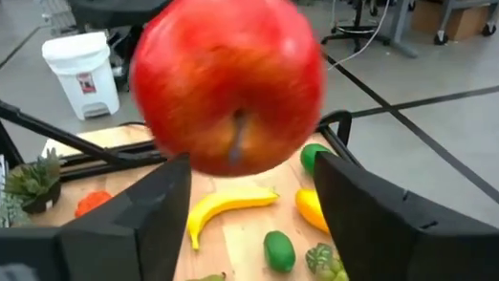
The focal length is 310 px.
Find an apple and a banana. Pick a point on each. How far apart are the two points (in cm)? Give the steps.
Apple: at (227, 80), depth ≈ 10.7 cm
Banana: at (234, 199), depth ≈ 60.0 cm
Gap across the image ≈ 18.3 cm
Depth gap = 60.0 − 10.7 = 49.3 cm
Distance = √(gap across the image² + depth gap²) = √(18.3² + 49.3²) = 52.6 cm
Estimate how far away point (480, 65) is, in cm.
268.0
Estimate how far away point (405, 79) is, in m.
2.584
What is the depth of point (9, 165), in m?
0.656
